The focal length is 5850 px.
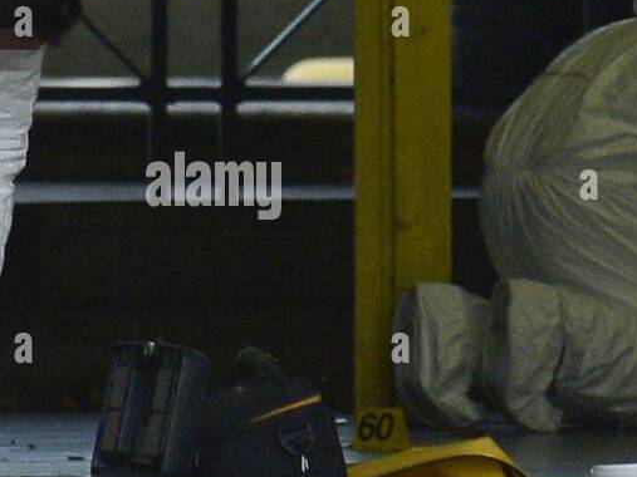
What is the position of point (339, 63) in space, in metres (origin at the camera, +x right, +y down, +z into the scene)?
(0.11, -0.90, 30.21)

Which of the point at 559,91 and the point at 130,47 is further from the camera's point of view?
the point at 130,47

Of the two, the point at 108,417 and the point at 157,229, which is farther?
the point at 157,229

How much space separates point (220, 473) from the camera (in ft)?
30.6

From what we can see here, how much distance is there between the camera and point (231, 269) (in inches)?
619

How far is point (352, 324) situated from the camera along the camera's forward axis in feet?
51.1

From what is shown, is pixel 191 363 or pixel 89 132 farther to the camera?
pixel 89 132

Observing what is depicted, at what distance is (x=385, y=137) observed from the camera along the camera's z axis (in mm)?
14029

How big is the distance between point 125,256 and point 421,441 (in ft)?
6.98

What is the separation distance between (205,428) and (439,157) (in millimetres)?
4669

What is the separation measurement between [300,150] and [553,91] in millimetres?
6825

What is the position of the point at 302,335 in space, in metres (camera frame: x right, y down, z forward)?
(-0.04, 0.26, 15.54)

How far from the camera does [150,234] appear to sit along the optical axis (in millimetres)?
15690

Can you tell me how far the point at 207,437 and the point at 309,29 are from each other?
21.2 metres

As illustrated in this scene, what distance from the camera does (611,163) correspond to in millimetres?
14164

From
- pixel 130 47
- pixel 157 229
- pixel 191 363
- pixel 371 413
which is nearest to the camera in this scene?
pixel 191 363

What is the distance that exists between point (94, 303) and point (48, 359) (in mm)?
459

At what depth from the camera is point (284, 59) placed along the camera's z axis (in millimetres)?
30487

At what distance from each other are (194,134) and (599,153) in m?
8.03

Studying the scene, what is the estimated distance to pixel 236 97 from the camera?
17093 mm

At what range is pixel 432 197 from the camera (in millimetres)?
14023

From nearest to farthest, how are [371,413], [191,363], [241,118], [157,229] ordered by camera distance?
[191,363], [371,413], [157,229], [241,118]

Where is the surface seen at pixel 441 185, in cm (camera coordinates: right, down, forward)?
(29, -13, 1402)
